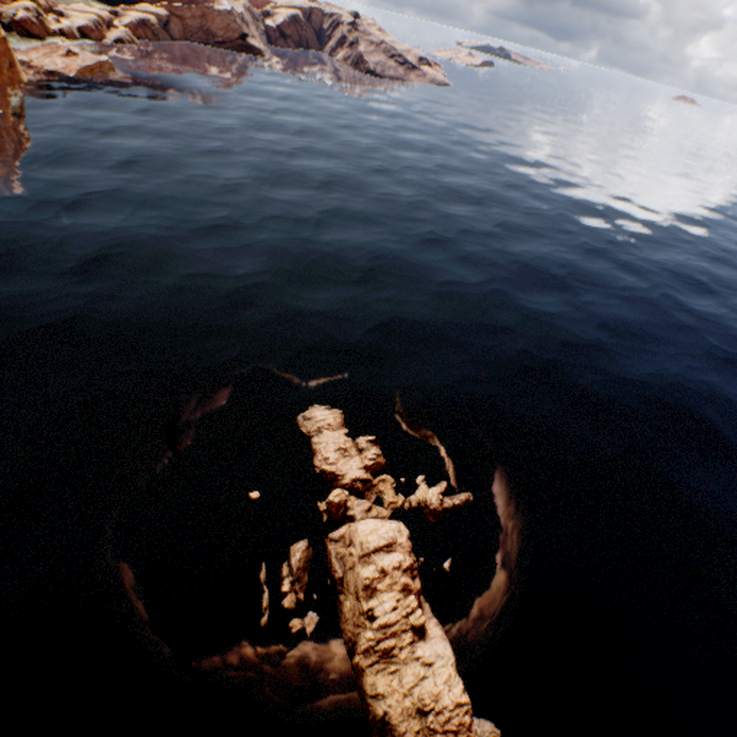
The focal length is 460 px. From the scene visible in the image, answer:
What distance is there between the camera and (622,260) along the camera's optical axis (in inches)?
2031

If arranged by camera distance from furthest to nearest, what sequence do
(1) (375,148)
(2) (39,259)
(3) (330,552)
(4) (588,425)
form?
(1) (375,148) → (2) (39,259) → (4) (588,425) → (3) (330,552)

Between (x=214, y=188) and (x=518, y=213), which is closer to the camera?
(x=214, y=188)

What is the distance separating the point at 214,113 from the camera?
222ft

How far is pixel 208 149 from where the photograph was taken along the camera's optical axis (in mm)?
55425

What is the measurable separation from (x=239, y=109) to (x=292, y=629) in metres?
74.9

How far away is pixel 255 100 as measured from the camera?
7775 centimetres

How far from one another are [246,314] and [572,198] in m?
56.7

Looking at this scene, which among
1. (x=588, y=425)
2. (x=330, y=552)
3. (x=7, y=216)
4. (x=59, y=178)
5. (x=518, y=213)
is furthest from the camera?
(x=518, y=213)

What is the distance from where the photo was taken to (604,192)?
242 ft

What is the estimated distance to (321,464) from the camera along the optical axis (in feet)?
72.9

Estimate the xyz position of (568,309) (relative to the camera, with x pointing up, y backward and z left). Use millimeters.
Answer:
(5130, -40025, -17644)

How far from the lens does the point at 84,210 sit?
1531 inches

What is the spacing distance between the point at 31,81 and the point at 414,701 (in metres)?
81.4

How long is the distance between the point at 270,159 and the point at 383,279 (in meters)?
28.1

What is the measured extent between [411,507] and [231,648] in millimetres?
9266

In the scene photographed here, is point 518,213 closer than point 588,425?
No

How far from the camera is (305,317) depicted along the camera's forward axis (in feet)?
106

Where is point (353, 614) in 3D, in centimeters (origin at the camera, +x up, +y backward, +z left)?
(-886, -1633, 53)

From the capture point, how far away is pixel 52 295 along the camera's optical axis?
29.7 metres

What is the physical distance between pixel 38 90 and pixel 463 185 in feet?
179

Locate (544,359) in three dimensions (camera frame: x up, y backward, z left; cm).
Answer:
(68, -3334, -1291)

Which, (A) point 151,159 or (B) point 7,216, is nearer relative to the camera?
(B) point 7,216
